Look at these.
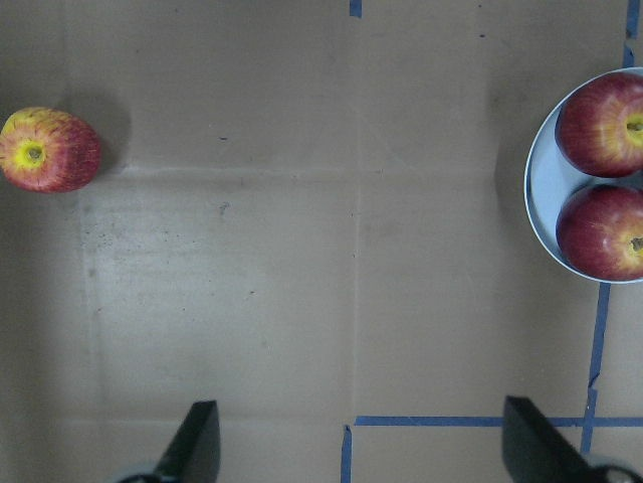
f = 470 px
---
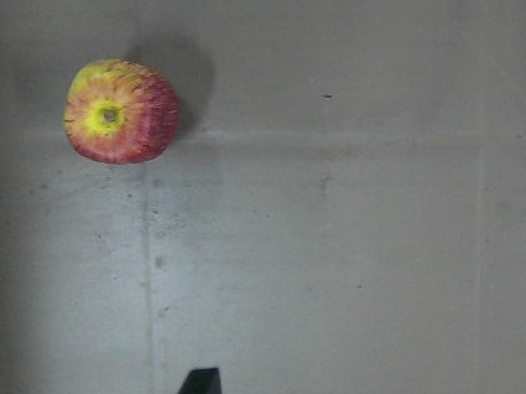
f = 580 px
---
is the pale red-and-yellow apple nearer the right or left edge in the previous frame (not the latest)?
left

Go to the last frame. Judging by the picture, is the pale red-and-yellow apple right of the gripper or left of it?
left

